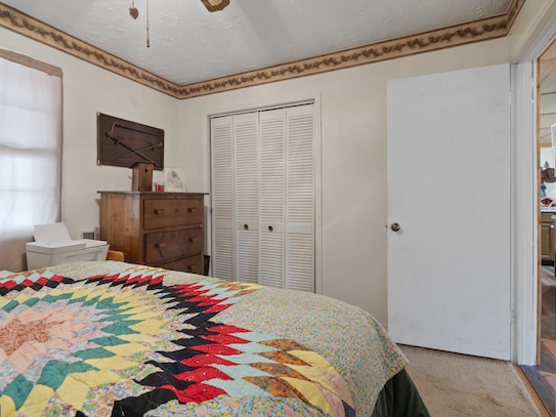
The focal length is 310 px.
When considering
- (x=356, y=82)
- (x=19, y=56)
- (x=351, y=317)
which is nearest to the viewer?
(x=351, y=317)

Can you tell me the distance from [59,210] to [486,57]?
11.2ft

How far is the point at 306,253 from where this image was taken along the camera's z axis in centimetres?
305

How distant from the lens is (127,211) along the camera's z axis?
2.40m

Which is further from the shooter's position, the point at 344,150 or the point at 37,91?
the point at 344,150

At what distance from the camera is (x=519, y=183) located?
2.20 m

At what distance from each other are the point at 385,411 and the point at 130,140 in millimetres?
2867

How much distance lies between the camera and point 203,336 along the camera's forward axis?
2.93ft

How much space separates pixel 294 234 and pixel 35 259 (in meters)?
2.08

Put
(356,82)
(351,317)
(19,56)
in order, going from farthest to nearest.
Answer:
(356,82) → (19,56) → (351,317)

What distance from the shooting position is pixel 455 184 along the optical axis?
2326mm

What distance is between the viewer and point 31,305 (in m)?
1.13

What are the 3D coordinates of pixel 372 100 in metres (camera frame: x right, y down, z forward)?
(0.81, -0.93, 2.74)

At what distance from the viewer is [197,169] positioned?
350cm

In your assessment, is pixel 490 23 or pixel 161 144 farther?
pixel 161 144

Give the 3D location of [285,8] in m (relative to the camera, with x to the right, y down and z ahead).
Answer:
(0.05, -1.35, 2.12)

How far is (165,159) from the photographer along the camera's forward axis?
3.35 metres

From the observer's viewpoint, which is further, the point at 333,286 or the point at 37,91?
the point at 333,286

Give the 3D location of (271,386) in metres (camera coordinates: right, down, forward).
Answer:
(-0.01, 0.37, 0.66)

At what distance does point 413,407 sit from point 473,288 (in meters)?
1.37

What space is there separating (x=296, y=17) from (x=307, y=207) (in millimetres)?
1576

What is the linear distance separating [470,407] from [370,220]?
1421 mm

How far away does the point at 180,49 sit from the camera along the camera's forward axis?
2634 millimetres
